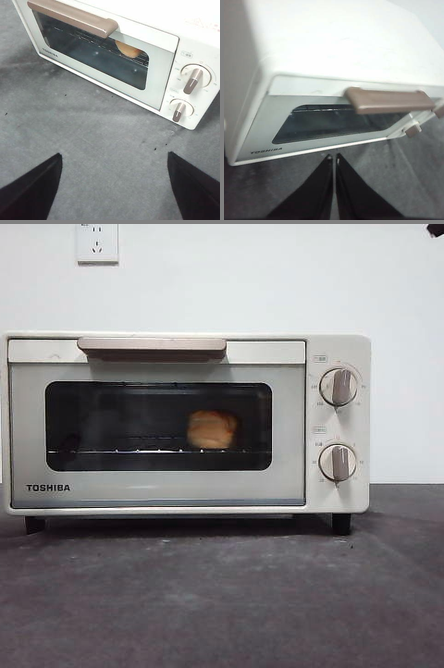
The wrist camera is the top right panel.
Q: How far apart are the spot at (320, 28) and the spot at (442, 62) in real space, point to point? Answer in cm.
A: 23.8
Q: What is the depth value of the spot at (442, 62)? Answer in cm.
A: 34.4
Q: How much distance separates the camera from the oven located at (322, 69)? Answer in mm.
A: 172
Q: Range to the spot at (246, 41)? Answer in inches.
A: 6.9
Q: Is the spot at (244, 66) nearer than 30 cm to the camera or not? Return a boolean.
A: True
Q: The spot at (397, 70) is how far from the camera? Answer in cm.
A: 24.2
